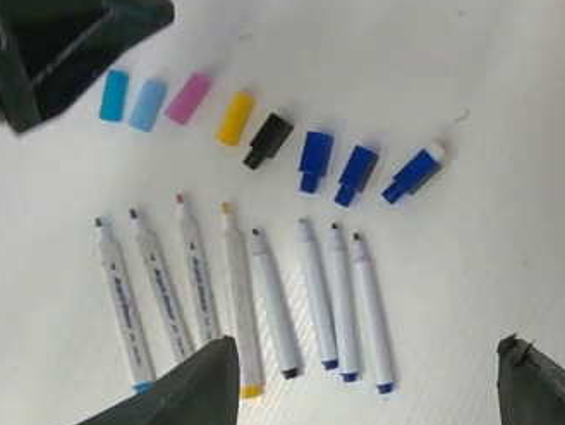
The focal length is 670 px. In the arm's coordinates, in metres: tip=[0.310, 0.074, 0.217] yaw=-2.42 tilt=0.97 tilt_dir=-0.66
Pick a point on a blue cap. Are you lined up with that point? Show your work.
Blue cap: at (320, 141)
Where the gripper would land if lowered straight down: (476, 324)
Error right in the picture ≈ -0.082 m
Error up in the picture ≈ 0.099 m
Picture right, in the arm's axes = (cos(yaw), sin(yaw)) = (cos(-2.42), sin(-2.42)) = (-0.751, -0.661)
Picture up, in the arm's axes = (-sin(yaw), cos(yaw)) = (0.661, -0.751)
Move = error right × picture right + error up × picture up = -0.082 × (-0.751, -0.661) + 0.099 × (0.661, -0.751) = (0.127, -0.020) m
Goal = tip + move = (0.310, 0.074) + (0.127, -0.020) = (0.437, 0.054) m
Length of the move = √(0.127² + (-0.020)²) = 0.129 m
Lined up (within 0.02 m)? 0.129 ≥ 0.02, so no
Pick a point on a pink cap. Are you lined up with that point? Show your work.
Pink cap: at (188, 98)
Where the gripper would land if lowered straight down: (476, 324)
Error right in the picture ≈ -0.166 m
Error up in the picture ≈ 0.131 m
Picture right, in the arm's axes = (cos(yaw), sin(yaw)) = (cos(-2.42), sin(-2.42)) = (-0.751, -0.661)
Picture up, in the arm's axes = (-sin(yaw), cos(yaw)) = (0.661, -0.751)
Move = error right × picture right + error up × picture up = -0.166 × (-0.751, -0.661) + 0.131 × (0.661, -0.751) = (0.211, 0.011) m
Goal = tip + move = (0.310, 0.074) + (0.211, 0.011) = (0.521, 0.085) m
Length of the move = √(0.211² + 0.011²) = 0.211 m
Lined up (within 0.02 m)? 0.211 ≥ 0.02, so no
